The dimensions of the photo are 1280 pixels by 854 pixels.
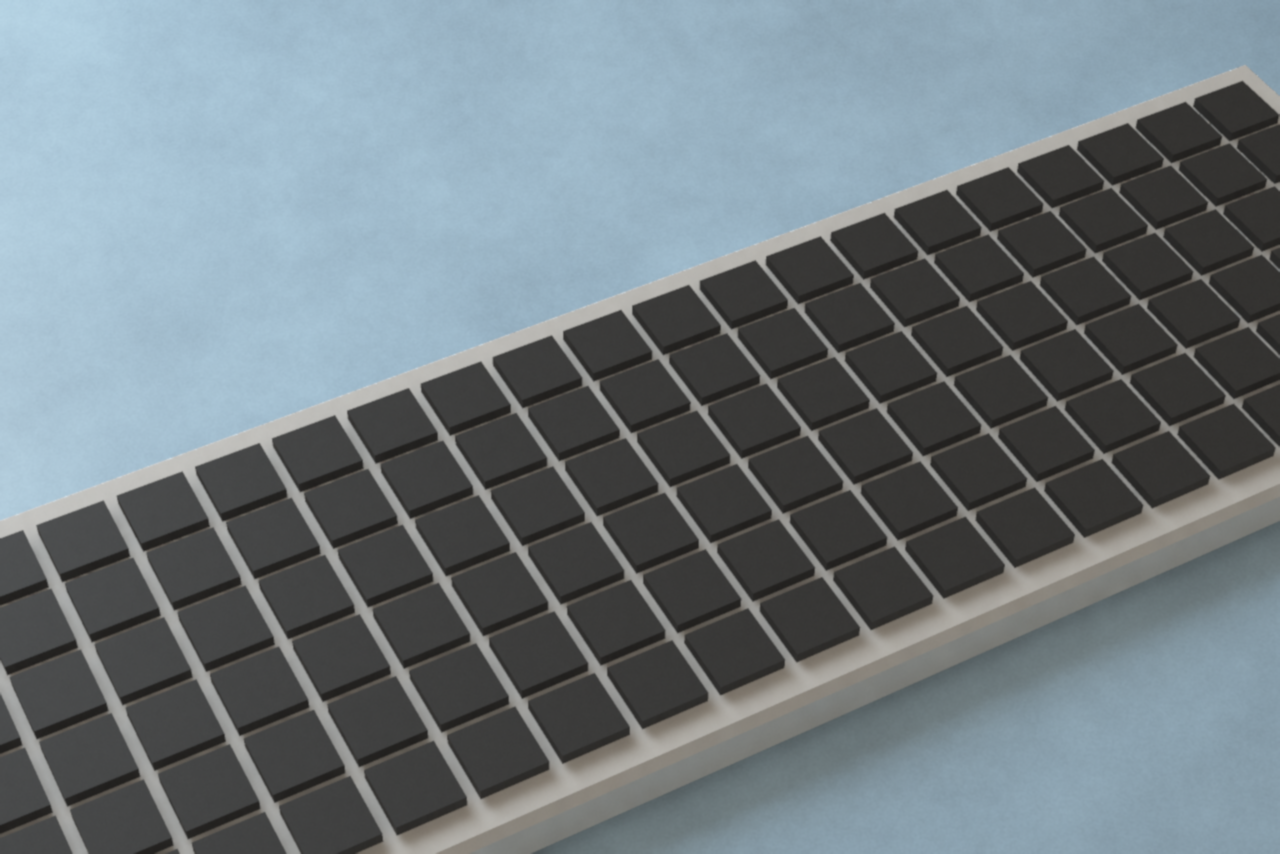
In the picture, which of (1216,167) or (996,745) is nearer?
(996,745)

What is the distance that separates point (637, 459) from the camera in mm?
574

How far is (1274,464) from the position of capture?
580 mm

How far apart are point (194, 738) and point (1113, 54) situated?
0.339 metres

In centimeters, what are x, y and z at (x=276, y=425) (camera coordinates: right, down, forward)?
(-8.5, 0.0, 58.4)

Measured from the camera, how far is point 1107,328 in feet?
1.986

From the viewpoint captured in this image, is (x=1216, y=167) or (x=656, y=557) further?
(x=1216, y=167)

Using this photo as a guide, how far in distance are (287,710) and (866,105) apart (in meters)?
0.259

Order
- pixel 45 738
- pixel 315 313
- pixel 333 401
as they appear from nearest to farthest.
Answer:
pixel 45 738 < pixel 333 401 < pixel 315 313

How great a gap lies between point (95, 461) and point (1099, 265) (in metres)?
0.251

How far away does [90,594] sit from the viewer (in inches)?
21.45

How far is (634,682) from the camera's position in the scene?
531 mm

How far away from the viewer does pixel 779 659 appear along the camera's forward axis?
53.5 centimetres

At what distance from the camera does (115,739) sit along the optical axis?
0.519m

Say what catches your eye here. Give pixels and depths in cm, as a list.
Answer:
- keyboard [664,515]: 56.3 cm

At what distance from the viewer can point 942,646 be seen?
545 millimetres

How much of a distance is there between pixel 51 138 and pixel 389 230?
10.0 cm

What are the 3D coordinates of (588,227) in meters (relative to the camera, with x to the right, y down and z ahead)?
(-0.014, -0.052, 0.652)
